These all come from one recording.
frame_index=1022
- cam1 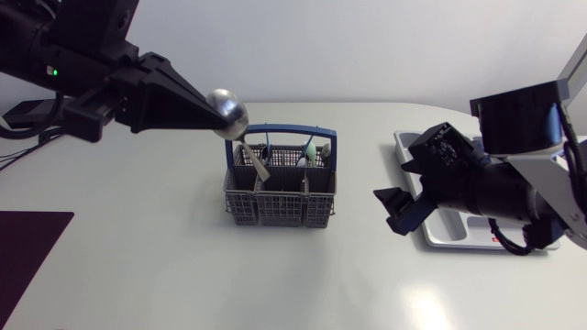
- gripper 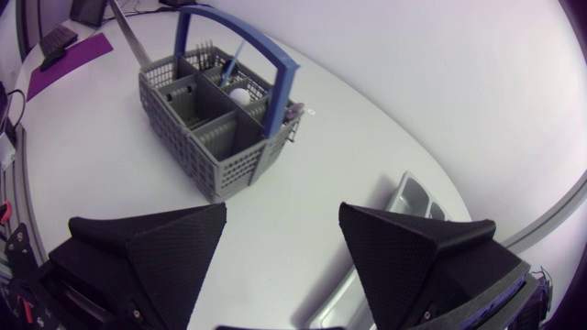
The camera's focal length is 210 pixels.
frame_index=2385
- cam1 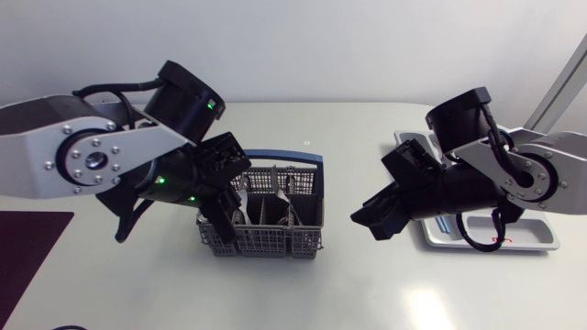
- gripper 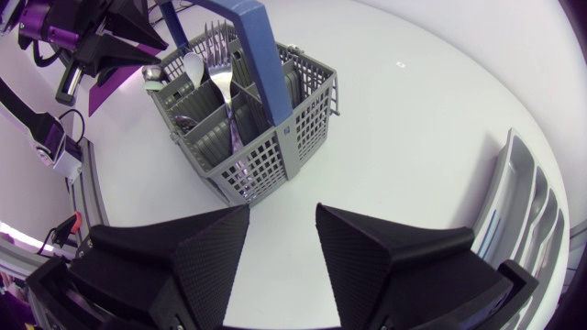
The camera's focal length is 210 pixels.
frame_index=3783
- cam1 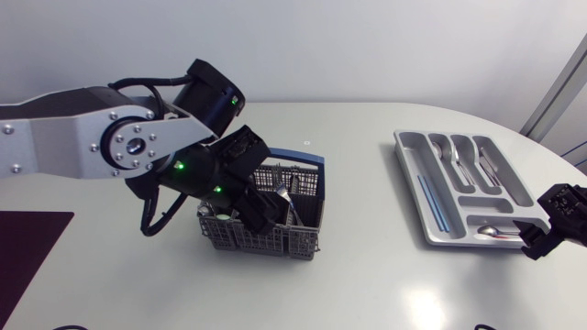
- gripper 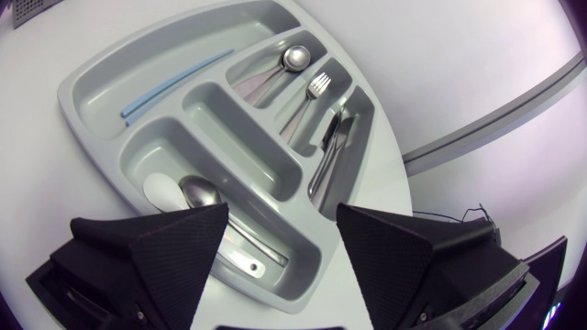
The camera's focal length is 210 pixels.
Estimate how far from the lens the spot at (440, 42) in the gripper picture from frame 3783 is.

~0.434 m.

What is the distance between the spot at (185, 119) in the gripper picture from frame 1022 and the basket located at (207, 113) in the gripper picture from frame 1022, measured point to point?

~0.043 m.

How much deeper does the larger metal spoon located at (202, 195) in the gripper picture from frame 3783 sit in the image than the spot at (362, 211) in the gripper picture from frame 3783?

~0.080 m.

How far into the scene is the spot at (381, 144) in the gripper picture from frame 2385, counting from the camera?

~0.271 m.

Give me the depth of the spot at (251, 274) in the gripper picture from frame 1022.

~0.239 m.

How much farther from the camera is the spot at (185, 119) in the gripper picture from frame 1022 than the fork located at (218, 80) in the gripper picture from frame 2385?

0.102 m.

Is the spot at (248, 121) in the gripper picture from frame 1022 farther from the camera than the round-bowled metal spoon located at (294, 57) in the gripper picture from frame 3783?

Nope.

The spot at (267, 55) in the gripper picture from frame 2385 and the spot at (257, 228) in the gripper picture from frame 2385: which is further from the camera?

The spot at (257, 228) in the gripper picture from frame 2385.

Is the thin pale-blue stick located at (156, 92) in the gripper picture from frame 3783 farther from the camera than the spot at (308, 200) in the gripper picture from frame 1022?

Nope.

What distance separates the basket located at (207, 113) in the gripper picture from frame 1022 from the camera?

~0.298 m.

